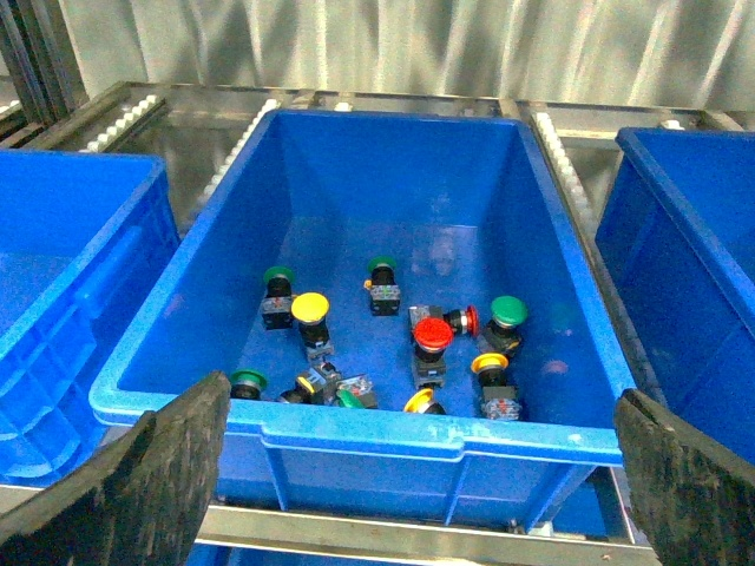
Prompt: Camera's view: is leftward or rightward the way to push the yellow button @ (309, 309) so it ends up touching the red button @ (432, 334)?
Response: Rightward.

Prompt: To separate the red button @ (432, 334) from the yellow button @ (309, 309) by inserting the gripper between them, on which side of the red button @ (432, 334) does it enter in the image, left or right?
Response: Left.

